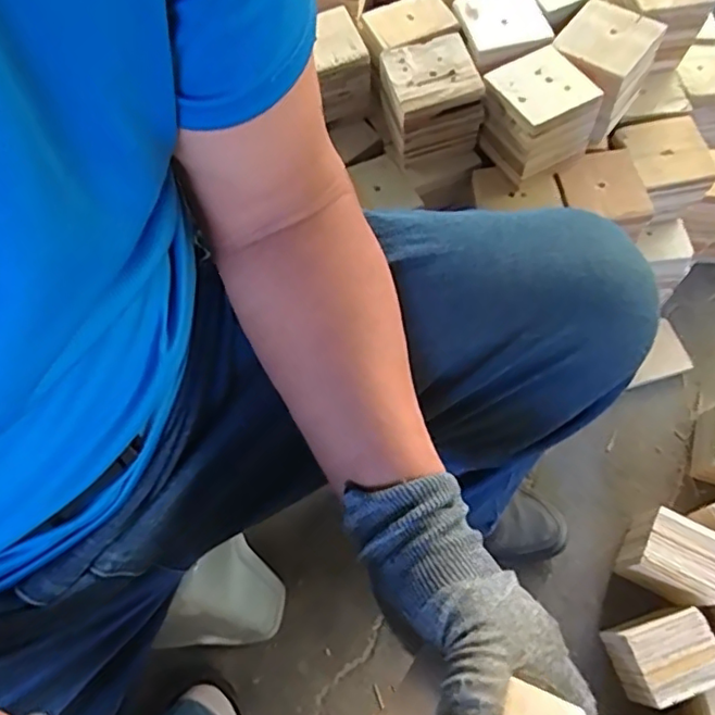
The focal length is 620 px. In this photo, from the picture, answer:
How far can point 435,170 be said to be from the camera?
73.1 centimetres

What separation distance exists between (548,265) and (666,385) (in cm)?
61.9

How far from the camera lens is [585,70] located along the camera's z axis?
2.177 feet

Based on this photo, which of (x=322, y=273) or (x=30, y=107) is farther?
(x=322, y=273)

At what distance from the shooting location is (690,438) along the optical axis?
0.879 m

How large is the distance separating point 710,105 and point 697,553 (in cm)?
55.3

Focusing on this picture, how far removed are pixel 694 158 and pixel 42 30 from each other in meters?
0.758

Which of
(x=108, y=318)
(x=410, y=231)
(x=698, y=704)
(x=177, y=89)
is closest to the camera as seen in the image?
(x=177, y=89)

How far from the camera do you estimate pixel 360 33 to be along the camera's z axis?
2.281 ft

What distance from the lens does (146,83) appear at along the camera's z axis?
23.8 centimetres

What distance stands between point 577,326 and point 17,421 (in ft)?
1.061

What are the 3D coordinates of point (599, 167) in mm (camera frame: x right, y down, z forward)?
(276, -216, 712)

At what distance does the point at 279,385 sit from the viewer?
0.390 m

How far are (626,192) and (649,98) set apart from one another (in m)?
0.186

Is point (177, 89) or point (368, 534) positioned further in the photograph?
point (368, 534)

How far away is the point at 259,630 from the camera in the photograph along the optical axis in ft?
2.420

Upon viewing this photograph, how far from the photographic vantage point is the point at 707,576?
0.715 metres

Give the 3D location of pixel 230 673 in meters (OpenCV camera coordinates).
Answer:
(-0.153, 0.382, 0.754)

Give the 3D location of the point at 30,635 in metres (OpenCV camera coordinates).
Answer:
(-0.192, 0.163, 0.367)

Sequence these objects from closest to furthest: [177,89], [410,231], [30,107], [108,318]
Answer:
[30,107], [177,89], [108,318], [410,231]

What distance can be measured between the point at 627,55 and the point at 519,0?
0.466 ft

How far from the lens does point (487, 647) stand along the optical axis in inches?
11.82

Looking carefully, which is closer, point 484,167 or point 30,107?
point 30,107
